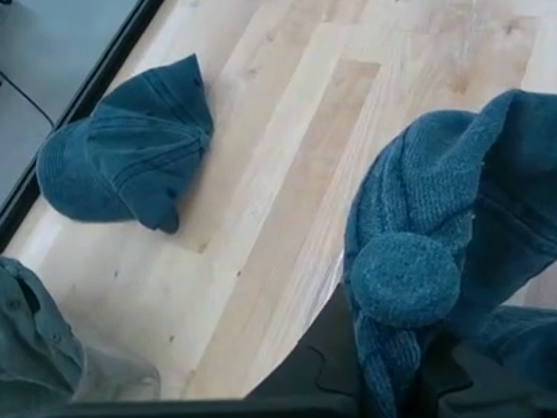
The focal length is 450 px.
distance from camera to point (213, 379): 0.386 metres
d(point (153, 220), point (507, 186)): 0.355 metres
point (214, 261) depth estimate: 0.437 metres
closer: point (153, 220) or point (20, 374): point (20, 374)
